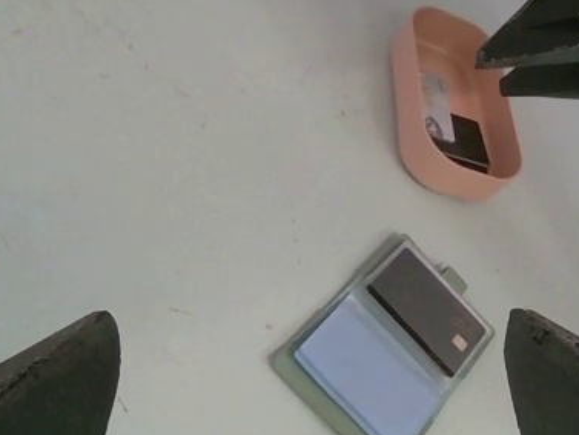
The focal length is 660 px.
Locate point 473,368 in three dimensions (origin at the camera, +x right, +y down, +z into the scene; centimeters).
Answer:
(13.5, 11.0, 47.3)

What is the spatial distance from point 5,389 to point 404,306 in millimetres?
381

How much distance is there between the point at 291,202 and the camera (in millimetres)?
483

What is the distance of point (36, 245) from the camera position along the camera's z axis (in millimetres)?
389

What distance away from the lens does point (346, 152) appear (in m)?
0.531

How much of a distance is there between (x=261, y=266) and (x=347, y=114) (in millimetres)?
177

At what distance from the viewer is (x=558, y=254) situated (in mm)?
575

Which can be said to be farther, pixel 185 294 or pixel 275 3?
pixel 275 3

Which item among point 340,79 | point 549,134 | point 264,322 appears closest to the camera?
point 264,322

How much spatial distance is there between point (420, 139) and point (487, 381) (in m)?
0.194

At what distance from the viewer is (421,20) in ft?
2.023

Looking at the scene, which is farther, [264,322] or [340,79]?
[340,79]

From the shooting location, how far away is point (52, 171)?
16.50 inches

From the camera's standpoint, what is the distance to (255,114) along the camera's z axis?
51.4cm

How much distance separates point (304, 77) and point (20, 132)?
0.235 m

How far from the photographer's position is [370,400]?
412 millimetres

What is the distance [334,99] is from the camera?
559 millimetres

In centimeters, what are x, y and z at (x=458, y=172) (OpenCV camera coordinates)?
(13.3, -3.5, 51.7)

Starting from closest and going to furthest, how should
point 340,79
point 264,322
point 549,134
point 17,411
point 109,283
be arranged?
point 17,411
point 109,283
point 264,322
point 340,79
point 549,134

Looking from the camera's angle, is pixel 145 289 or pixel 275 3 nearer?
pixel 145 289

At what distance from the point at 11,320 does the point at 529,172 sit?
467 millimetres

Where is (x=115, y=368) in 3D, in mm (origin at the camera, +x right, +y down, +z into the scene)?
(-39, 34, 147)

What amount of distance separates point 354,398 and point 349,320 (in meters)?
0.053
